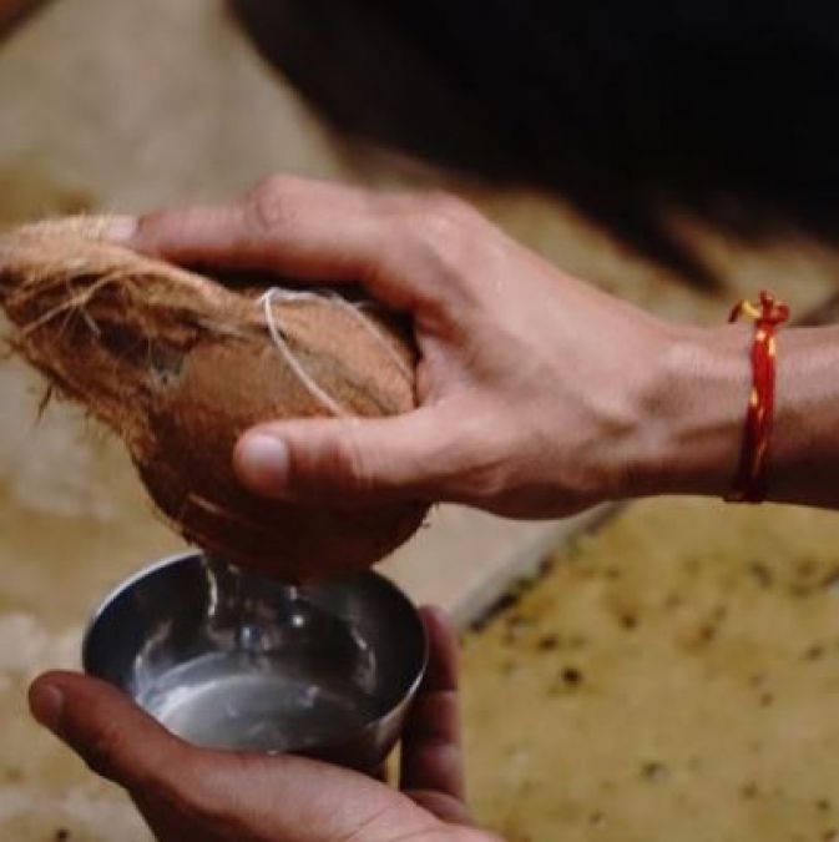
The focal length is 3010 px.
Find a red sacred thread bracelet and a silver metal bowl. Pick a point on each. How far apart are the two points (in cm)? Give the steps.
Red sacred thread bracelet: at (758, 399), depth ≈ 81.0 cm
Silver metal bowl: at (264, 658), depth ≈ 90.9 cm
Offset across the image ≈ 15.8 cm
Depth offset = 90.9 - 81.0 = 9.9 cm
Straight-line distance = √(offset across the image² + depth offset²) = √(15.8² + 9.9²) = 18.6 cm
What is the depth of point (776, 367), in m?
0.82
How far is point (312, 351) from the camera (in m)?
0.76
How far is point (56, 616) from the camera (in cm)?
105.7
